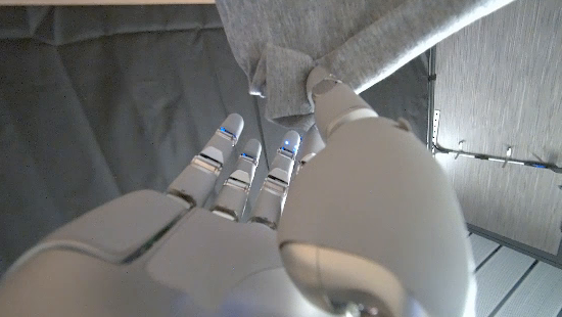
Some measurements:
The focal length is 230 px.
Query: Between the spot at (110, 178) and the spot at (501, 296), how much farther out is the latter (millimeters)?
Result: 846
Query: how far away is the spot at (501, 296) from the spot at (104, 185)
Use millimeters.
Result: 2079
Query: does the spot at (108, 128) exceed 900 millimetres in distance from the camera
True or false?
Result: False.
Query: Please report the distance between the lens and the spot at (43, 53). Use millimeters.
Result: 440
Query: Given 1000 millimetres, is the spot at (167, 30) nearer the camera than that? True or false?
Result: True.
